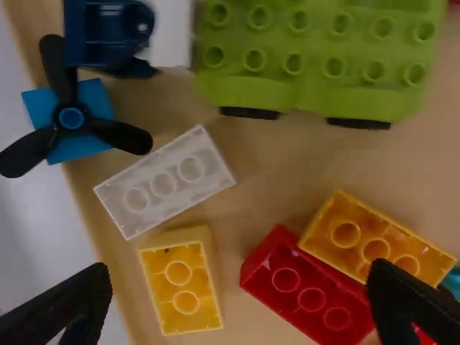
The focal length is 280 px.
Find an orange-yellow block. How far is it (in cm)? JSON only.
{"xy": [378, 240], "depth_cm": 13.3}
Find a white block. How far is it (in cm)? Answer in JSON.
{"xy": [165, 182], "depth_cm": 14.6}
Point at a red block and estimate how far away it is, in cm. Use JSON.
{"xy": [310, 292], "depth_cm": 13.8}
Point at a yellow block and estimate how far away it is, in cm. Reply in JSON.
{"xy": [178, 279], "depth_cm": 14.3}
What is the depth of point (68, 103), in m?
0.121
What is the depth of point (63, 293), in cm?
6.9
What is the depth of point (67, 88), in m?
0.119
